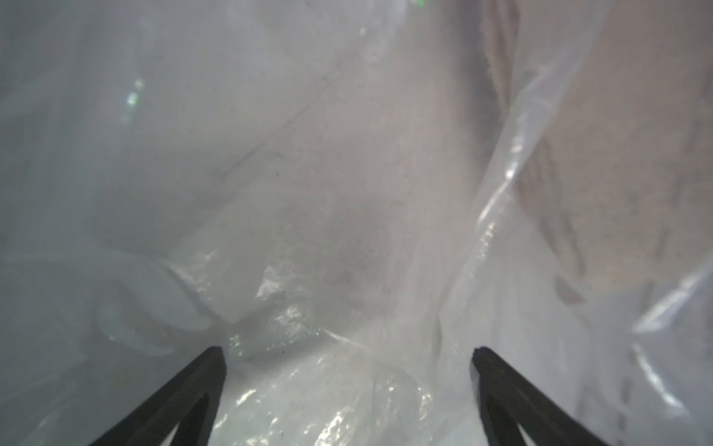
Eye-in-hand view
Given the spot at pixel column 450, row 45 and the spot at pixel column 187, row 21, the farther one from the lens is the spot at pixel column 450, row 45.
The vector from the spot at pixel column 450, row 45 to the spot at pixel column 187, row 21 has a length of 16.4 centimetres.
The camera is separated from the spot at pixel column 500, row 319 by 17.8 centimetres.
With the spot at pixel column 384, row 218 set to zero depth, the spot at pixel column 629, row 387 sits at 9.3 centimetres.
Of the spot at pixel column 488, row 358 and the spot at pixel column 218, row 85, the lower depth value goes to the spot at pixel column 488, row 358.
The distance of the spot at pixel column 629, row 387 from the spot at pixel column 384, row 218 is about 30.4 centimetres.
